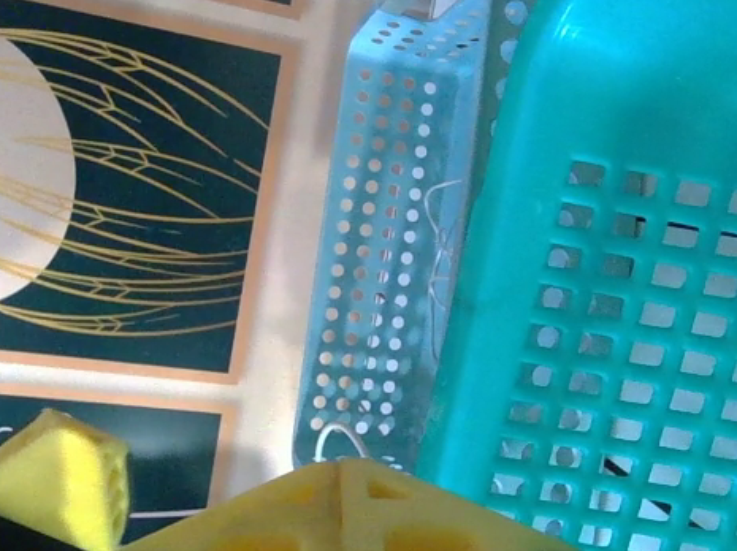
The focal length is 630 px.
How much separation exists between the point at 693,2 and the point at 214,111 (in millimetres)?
487

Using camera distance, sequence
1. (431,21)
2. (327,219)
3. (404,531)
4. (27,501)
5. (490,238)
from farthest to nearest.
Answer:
(327,219) > (431,21) > (27,501) > (490,238) > (404,531)

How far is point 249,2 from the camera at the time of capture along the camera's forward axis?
543 millimetres

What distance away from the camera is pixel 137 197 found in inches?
21.74

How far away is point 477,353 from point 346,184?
10.78 inches

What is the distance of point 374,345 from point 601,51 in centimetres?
30.6

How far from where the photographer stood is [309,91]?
1.884 feet

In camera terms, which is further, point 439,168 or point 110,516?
point 439,168

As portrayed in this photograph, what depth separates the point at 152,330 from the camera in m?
0.58

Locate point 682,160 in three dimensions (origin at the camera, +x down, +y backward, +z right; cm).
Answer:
(-2.7, -15.3, 7.5)

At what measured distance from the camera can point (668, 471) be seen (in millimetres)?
175

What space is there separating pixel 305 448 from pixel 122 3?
39.9 centimetres

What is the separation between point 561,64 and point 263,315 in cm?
49.3

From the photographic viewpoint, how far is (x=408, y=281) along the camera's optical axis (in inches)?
17.02

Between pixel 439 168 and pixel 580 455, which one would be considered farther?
pixel 439 168

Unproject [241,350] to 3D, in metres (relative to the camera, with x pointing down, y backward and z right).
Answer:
(0.074, -0.609, -0.125)

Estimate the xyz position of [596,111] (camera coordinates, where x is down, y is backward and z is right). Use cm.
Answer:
(-3.8, -14.9, 5.3)

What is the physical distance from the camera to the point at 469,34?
0.37 meters

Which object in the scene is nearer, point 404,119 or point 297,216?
point 404,119

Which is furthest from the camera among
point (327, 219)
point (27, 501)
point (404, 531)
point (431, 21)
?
point (327, 219)

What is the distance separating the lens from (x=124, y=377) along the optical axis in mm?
583

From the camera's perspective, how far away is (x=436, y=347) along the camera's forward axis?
414 mm

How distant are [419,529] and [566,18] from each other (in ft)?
0.38
